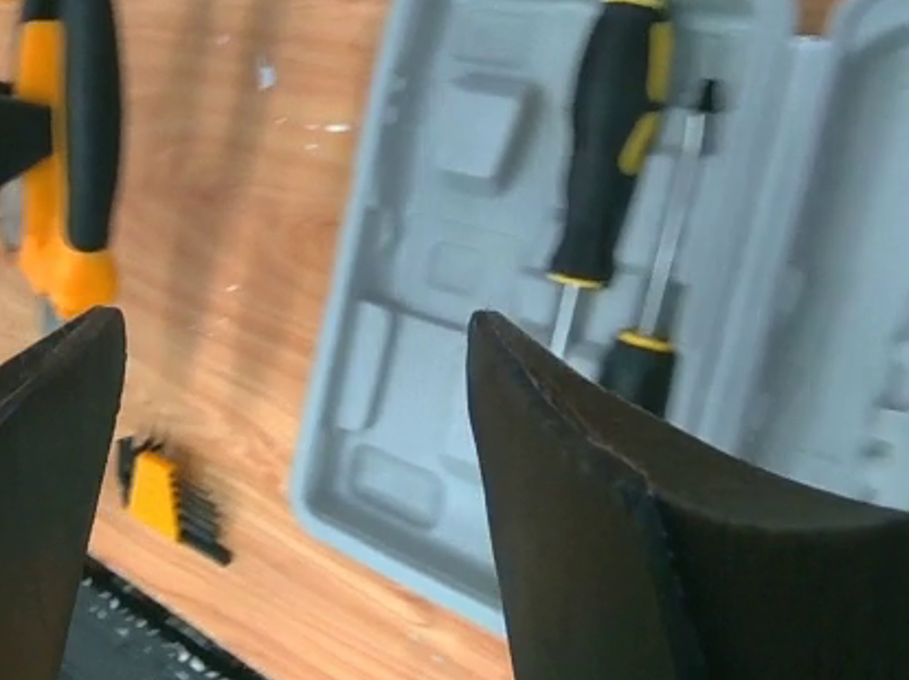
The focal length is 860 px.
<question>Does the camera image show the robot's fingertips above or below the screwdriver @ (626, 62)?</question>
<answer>Below.</answer>
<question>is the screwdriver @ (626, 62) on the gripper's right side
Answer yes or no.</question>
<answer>Yes.</answer>
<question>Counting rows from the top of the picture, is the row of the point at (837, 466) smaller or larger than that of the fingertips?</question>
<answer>Larger.</answer>
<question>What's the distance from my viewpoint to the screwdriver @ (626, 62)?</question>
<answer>235 mm.</answer>
